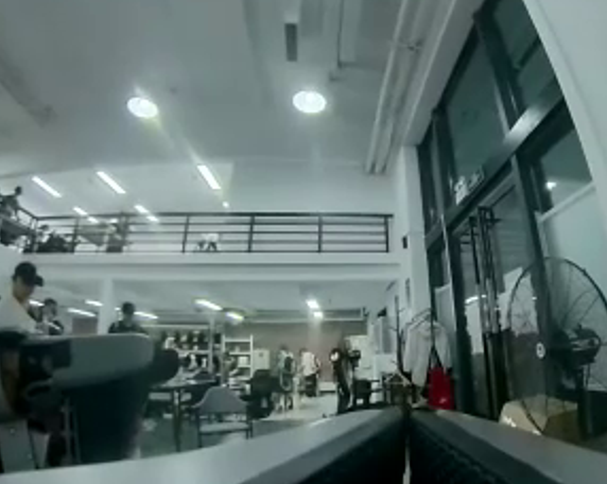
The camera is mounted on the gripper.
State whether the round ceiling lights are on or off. They are on
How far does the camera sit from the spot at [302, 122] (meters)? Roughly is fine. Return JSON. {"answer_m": 5.9}
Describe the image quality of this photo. The photo is soft and low in detail, with a slight greenish tint and glare around the ceiling lights.
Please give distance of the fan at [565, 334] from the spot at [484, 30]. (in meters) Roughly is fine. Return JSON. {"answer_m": 3.4}
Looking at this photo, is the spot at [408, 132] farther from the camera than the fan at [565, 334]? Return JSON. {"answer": true}
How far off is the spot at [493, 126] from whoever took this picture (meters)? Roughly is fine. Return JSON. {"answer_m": 2.9}
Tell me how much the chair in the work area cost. Can't tell from the photo
